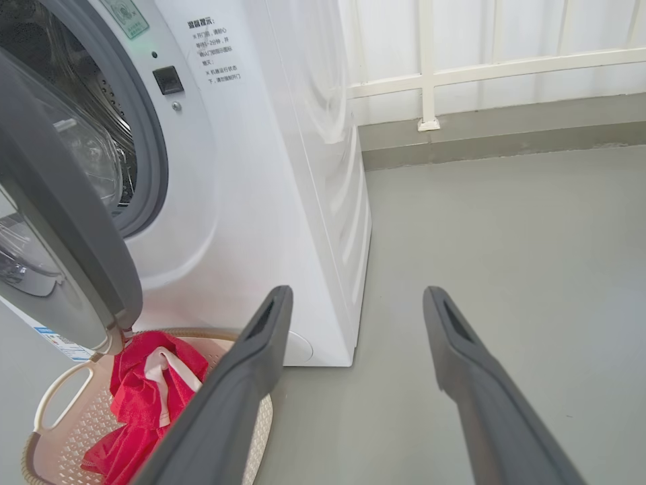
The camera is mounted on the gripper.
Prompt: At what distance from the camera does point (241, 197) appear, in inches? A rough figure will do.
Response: 14

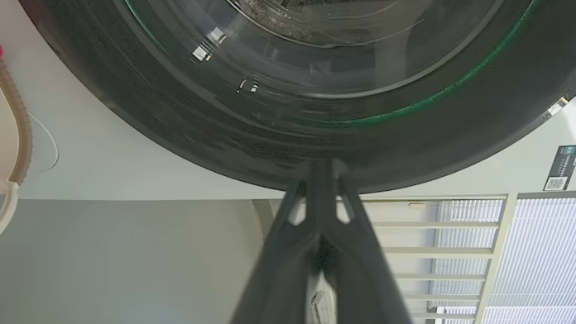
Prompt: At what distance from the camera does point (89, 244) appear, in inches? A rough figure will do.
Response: 30

